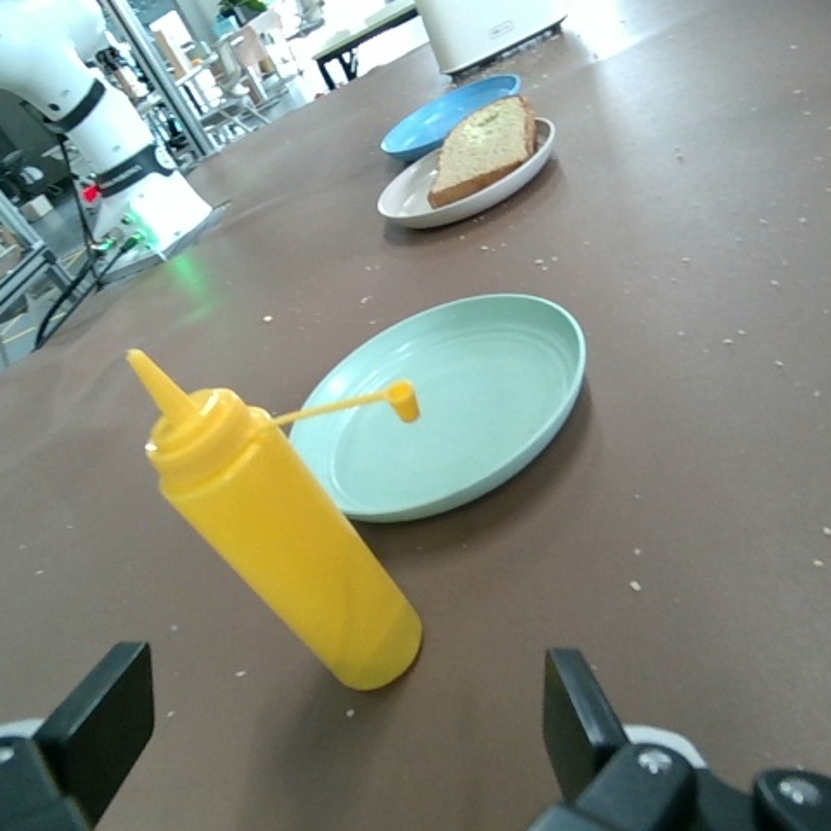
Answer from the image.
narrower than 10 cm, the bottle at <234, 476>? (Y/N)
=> Y
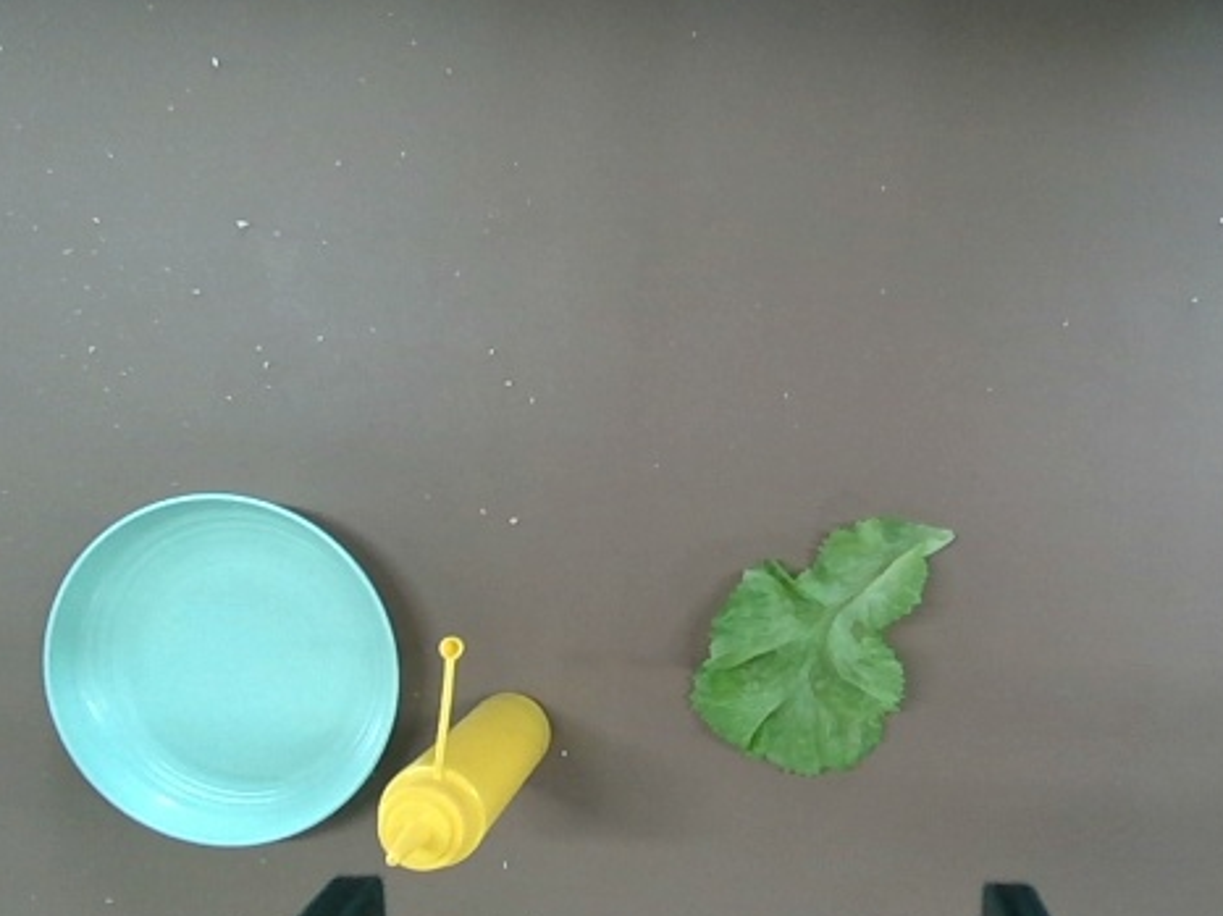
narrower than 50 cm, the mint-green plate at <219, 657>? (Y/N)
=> Y
